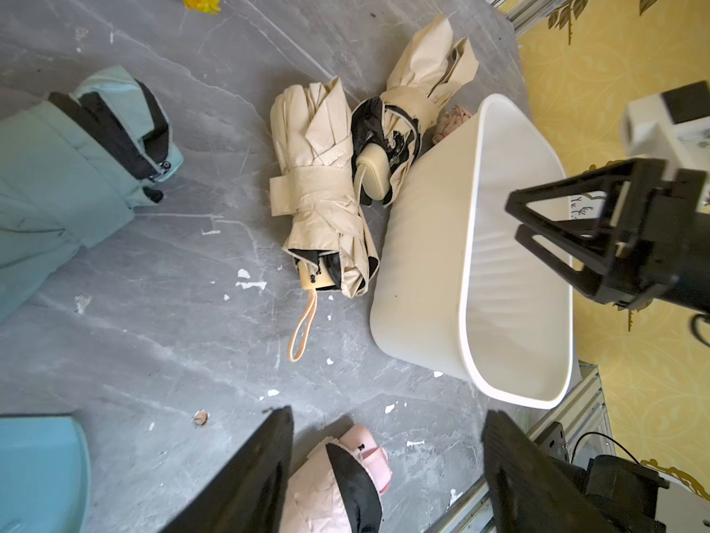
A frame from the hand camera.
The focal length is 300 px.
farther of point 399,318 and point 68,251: Point 399,318
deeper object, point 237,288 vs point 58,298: Point 237,288
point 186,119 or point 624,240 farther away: Point 186,119
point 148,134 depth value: 195 millimeters
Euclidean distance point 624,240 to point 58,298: 339 millimeters
